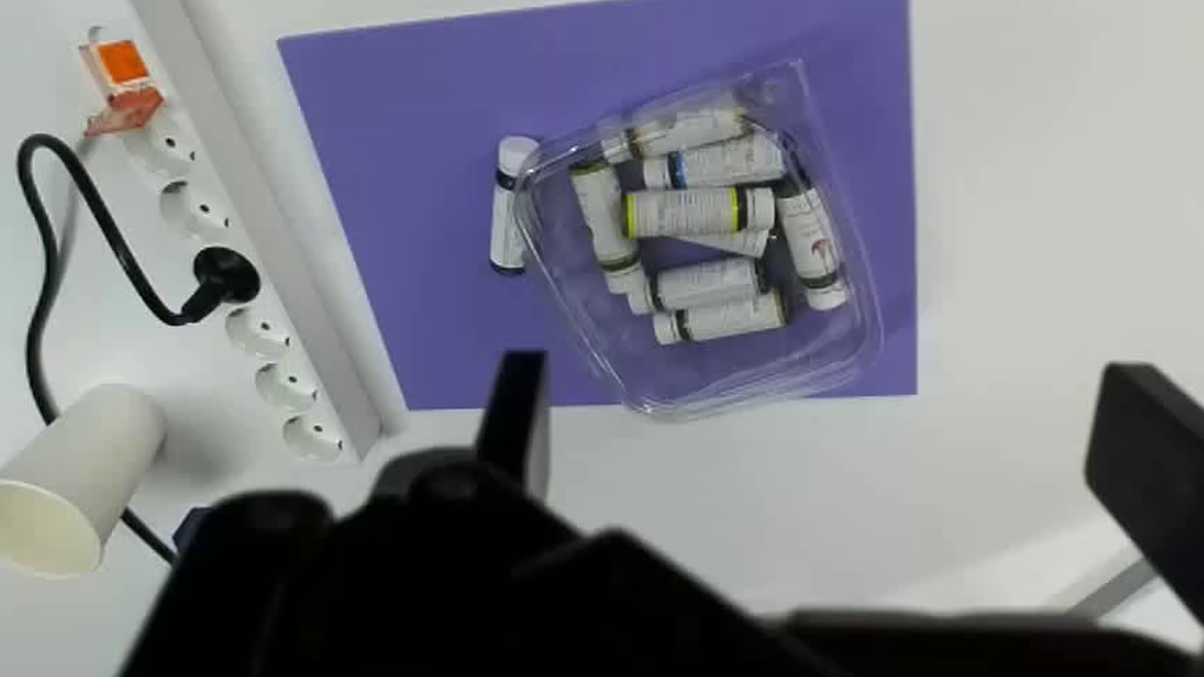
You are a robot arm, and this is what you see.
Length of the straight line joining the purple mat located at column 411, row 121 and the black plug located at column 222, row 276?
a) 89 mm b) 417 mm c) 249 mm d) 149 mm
d) 149 mm

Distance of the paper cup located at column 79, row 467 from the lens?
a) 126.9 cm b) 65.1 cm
b) 65.1 cm

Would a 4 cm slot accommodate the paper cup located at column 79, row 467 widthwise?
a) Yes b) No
b) No

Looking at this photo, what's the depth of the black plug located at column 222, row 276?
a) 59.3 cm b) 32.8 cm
a) 59.3 cm

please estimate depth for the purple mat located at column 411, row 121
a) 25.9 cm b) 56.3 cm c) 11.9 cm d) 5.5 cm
b) 56.3 cm

